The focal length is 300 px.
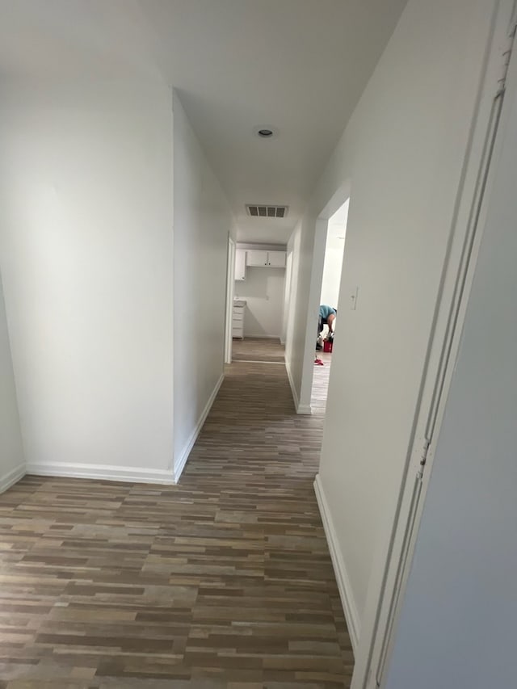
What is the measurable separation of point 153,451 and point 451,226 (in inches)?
80.6

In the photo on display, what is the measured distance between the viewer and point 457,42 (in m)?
0.73

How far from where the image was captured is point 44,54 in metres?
1.45

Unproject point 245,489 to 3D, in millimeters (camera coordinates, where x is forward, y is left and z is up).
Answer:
(2043, 87, -1005)

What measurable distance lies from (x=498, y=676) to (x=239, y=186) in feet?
11.8

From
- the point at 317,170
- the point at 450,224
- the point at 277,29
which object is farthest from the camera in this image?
the point at 317,170

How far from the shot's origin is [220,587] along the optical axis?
137 cm

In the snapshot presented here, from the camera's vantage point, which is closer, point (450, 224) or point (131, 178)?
point (450, 224)

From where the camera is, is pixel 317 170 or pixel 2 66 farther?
pixel 317 170

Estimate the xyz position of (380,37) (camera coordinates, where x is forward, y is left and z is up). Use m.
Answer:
(1.19, -0.49, 1.24)

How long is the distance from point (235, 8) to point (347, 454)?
6.24 ft

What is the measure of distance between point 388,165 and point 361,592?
5.50 ft

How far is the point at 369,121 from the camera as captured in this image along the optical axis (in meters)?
1.41

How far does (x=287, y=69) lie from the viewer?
1403 mm

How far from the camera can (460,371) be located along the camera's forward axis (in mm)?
659

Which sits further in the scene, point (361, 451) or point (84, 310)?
point (84, 310)

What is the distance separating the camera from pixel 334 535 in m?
1.57

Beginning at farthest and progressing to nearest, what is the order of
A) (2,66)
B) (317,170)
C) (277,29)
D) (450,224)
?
(317,170) → (2,66) → (277,29) → (450,224)

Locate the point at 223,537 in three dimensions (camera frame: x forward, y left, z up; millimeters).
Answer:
(1644, 195, -1073)

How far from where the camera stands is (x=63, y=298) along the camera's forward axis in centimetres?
185

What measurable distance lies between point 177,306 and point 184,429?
0.98 metres

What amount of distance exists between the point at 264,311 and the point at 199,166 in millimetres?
5669

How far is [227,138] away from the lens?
6.96 ft
